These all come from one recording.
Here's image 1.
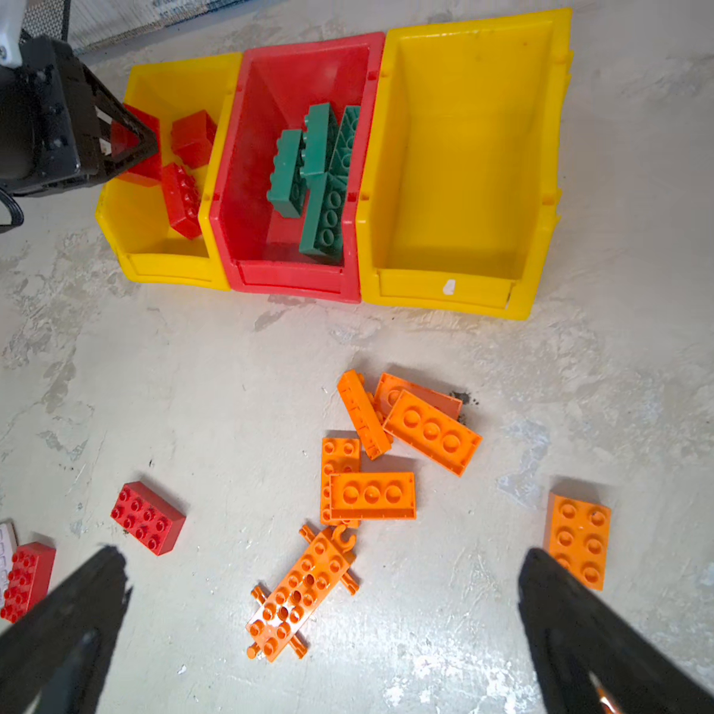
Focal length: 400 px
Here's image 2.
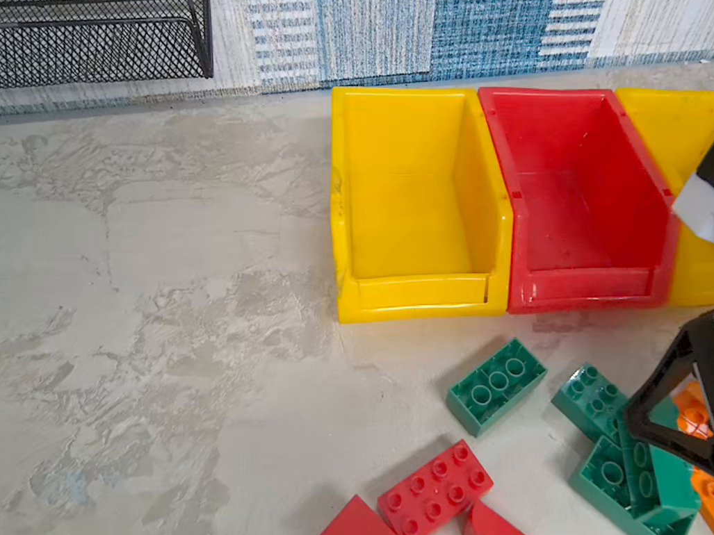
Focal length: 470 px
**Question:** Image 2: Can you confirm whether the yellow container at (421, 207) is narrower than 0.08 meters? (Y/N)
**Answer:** N

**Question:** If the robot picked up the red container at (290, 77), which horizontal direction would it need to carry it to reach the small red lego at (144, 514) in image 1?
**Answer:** Left

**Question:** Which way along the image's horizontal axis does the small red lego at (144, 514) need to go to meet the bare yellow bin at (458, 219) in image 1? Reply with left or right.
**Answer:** Right

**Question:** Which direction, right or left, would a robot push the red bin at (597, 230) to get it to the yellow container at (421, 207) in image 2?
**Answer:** Left

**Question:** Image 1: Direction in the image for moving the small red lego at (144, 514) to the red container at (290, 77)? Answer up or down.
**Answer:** Up

